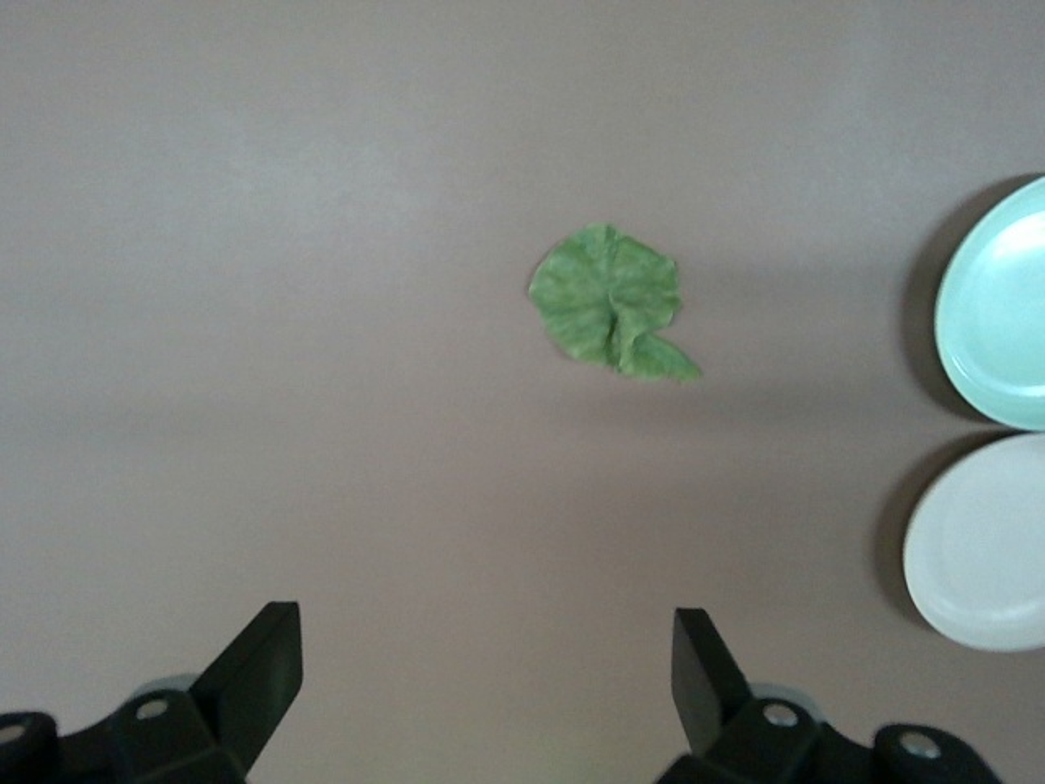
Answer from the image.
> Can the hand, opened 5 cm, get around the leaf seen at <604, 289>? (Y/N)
N.
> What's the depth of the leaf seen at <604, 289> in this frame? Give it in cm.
49.5 cm or so.
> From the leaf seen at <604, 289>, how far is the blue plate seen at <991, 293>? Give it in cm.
I'd say 30.0 cm.
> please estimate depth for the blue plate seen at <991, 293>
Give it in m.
Close to 0.486 m.
